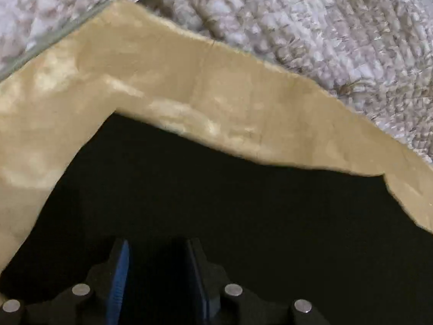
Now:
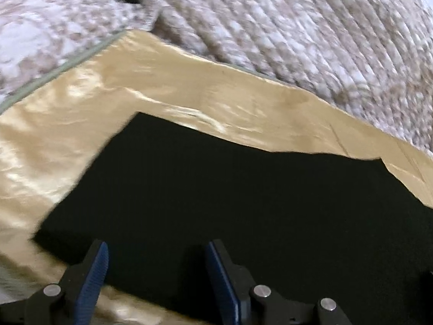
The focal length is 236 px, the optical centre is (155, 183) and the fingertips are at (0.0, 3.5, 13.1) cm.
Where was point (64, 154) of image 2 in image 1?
[28, 173]
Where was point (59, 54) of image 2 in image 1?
[28, 37]
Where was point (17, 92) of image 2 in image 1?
out of view
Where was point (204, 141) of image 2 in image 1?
[191, 149]
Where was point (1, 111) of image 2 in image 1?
out of view
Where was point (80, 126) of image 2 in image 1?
[48, 131]
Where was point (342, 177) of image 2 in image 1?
[341, 196]
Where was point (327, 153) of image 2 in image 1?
[327, 169]
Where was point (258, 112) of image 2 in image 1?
[255, 105]
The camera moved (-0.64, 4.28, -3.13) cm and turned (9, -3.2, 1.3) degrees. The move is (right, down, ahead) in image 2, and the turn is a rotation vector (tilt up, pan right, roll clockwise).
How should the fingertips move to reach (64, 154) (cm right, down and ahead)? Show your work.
In image 1: (28, 173)
Lens distortion: large, but it has little effect on this depth
Corrected for the turn = (28, 173) rotated by (-9, 3.2, -1.3) degrees = (44, 213)
Disparity in y = 213 − 154 = 59 px
Pixels from centre = 213 − 183 = 30 px
Depth = (focal length × move down − pixels from centre × move ahead) ÷ disparity = (236 × 4.28 − 30 × (-3.13)) ÷ 59 = (1010.08 − (-93.9)) ÷ 59 = 1103.98 ÷ 59 = 18.7 cm
Right of the camera ≈ -7.6 cm
Down from the camera ≈ -2.4 cm
Offset = (right, down, depth) − fingertips = (-7.6, -2.4, 18.7) − (0.0, 3.5, 13.1) = (-7.6, -5.9, 5.6) cm
Between the fingers? no
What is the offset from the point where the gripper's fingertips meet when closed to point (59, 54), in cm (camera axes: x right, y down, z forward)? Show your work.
In image 1: (28, 37)
Lens distortion: too large to triangulate
Depth ≈ 25.5 cm
Right of the camera ≈ -12.3 cm
Down from the camera ≈ -16.6 cm
Offset = (right, down, depth) − fingertips = (-12.3, -16.6, 25.5) − (0.0, 3.5, 13.1) = (-12.3, -20.1, 12.4) cm
Between the fingers? no
